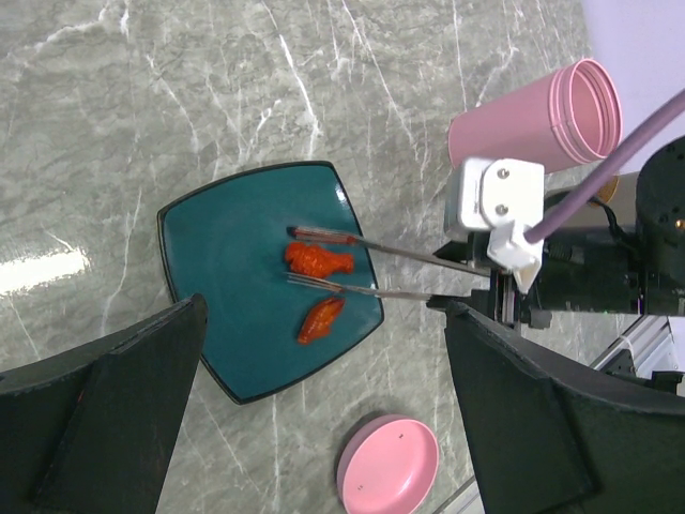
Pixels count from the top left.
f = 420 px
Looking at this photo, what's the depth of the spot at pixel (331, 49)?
around 43.9 cm

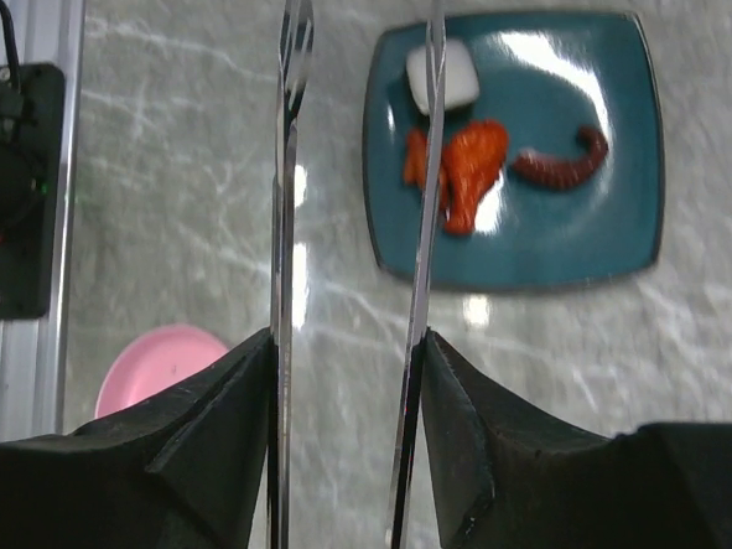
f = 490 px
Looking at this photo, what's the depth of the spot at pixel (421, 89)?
around 30.3 cm

